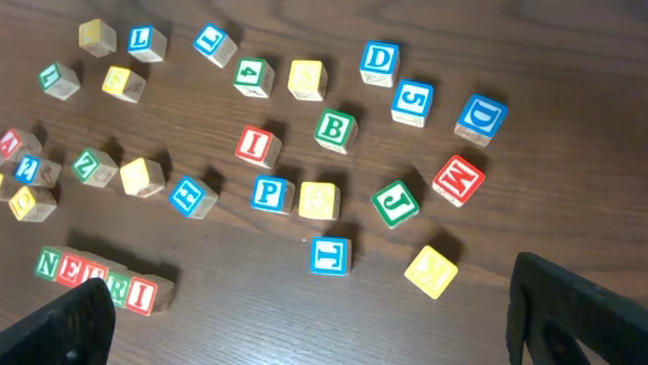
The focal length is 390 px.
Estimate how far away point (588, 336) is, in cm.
6.9
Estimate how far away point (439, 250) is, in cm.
33.6
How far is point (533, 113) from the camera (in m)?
0.341
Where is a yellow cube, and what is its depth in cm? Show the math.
Pixel: (431, 272)
Edges: (419, 288), (443, 256)
Span in pixels = sqrt((443 - 419)^2 + (288 - 256)^2) = 40 px
True span: about 3.1 cm
Distance from the camera = focal length * true span / span in pixels = 390 * 3.1 / 40 = 30.2 cm
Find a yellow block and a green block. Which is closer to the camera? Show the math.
Yellow block: at (305, 69), depth: about 37.9 cm
Green block: at (394, 203), depth: about 32.6 cm
Comparison: 32.6 < 37.9
Answer: green block
